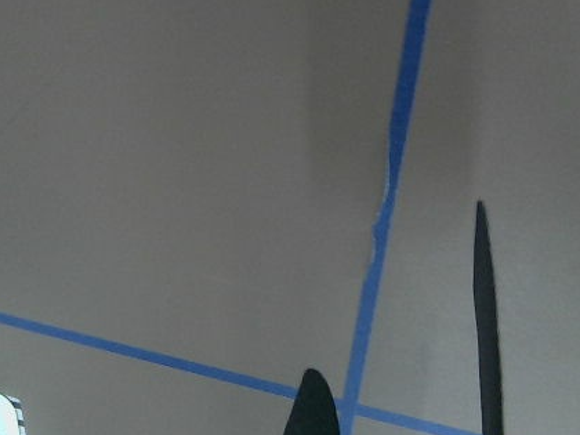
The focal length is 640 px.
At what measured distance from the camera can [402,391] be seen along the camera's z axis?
16.58 inches

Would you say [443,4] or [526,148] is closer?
[443,4]

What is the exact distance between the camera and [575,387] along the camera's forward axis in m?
0.386

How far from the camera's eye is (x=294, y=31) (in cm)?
33.4

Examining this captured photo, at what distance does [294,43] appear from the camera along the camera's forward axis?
337 millimetres

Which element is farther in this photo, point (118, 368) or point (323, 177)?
point (118, 368)

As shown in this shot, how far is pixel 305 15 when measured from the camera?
32.9cm

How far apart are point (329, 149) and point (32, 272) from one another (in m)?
0.244

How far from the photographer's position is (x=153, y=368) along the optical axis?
47.1 centimetres

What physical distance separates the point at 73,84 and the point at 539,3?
260 mm

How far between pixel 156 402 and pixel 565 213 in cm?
32.3

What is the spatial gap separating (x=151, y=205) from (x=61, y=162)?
6.5 centimetres

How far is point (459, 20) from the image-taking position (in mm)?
311

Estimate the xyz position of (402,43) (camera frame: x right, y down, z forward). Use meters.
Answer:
(0.057, -0.088, 0.323)

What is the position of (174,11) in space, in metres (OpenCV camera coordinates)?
(-0.062, -0.111, 0.346)

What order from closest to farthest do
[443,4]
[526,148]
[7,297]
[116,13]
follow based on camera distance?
[443,4] → [526,148] → [116,13] → [7,297]

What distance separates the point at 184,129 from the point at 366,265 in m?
0.136

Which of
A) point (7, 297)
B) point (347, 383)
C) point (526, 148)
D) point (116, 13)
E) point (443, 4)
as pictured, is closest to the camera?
point (443, 4)

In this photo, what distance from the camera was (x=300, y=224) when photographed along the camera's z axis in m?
0.385

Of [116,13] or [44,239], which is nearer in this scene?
[116,13]

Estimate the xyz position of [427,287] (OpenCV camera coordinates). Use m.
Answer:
(0.082, 0.042, 0.382)

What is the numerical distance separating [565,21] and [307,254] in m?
0.189

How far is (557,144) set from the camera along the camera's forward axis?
32.5cm
